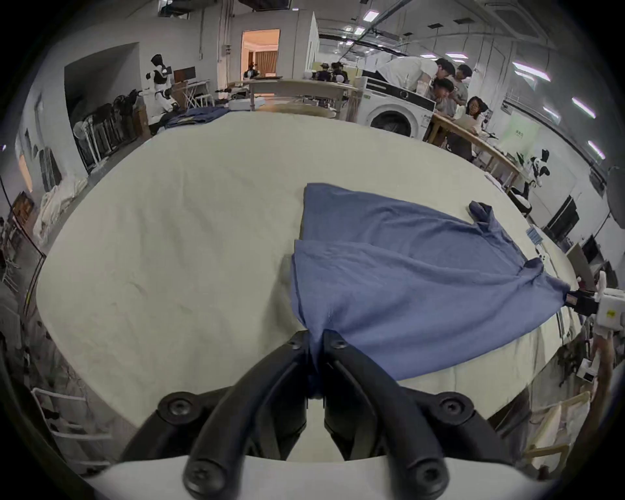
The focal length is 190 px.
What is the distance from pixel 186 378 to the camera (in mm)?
132

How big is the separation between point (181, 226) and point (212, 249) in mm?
78

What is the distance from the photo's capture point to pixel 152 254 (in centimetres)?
20.4

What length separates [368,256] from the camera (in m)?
0.23

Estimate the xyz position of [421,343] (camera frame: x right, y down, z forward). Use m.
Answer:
(0.116, 0.099, 0.160)

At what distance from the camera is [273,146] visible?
1.448 ft

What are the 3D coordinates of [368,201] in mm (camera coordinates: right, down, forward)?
(93, -82, 291)

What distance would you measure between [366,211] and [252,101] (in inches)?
66.81

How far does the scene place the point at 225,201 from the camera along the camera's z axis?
0.29 metres

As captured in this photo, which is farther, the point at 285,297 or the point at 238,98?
the point at 238,98

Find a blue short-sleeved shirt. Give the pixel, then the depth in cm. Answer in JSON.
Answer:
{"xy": [405, 270], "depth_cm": 23.0}

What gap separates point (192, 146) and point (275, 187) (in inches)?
14.28

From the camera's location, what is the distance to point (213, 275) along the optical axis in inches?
8.10

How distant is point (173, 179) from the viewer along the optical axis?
12.25 inches

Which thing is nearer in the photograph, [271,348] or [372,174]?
[271,348]

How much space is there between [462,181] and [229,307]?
2.774 ft

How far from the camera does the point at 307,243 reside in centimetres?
23.6
